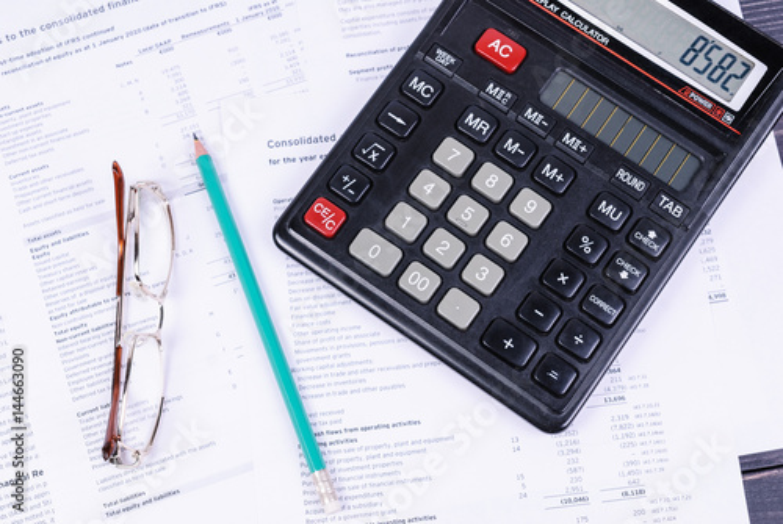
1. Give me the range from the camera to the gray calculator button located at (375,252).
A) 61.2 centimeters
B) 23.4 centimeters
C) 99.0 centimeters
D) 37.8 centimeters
A)
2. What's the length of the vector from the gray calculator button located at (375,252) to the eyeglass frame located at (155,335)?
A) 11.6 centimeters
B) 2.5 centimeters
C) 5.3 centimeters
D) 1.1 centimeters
A)
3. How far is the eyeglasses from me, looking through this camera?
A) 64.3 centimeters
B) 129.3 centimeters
A)
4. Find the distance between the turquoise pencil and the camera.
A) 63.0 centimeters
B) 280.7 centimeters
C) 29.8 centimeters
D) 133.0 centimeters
A)
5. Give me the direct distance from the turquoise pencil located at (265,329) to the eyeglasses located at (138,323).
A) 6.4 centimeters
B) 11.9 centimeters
A)
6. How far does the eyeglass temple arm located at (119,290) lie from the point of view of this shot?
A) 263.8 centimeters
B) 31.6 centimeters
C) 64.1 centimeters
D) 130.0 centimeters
C)
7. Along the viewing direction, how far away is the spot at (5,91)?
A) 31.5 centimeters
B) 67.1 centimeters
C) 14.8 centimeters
B)
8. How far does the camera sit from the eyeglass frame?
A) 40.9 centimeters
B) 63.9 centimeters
B)
